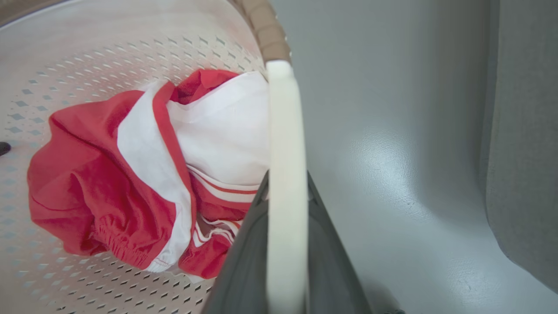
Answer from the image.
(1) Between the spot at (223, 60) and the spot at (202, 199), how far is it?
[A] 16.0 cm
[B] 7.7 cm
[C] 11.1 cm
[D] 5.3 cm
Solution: [C] 11.1 cm
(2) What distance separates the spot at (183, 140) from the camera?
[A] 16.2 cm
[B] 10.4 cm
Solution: [A] 16.2 cm
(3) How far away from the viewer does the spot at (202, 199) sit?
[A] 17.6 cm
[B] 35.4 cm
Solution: [A] 17.6 cm
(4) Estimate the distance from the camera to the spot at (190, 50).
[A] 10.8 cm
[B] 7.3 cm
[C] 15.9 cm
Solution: [C] 15.9 cm
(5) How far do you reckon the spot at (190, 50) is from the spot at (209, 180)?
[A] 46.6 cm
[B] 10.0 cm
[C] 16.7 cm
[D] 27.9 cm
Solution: [B] 10.0 cm
